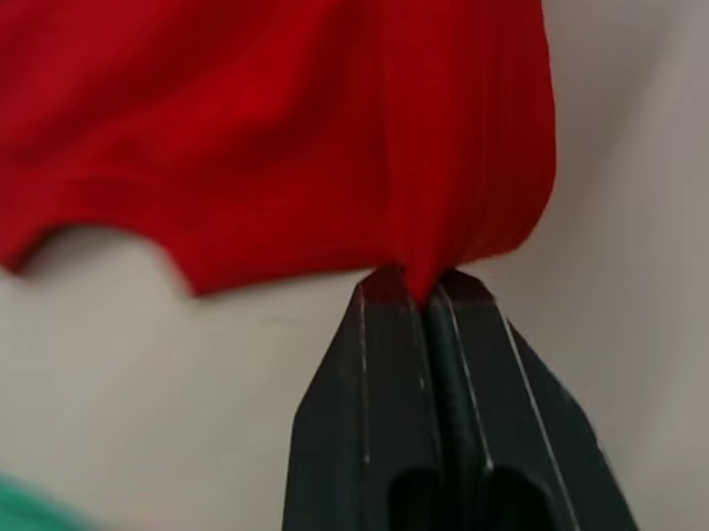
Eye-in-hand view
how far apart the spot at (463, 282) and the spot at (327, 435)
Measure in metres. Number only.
0.029

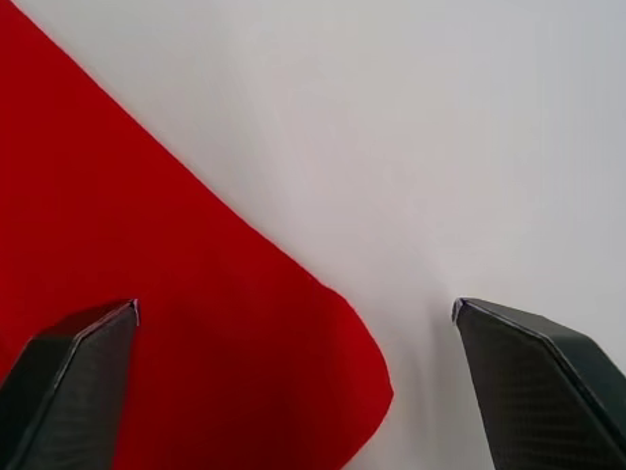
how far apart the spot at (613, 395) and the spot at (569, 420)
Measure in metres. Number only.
0.006

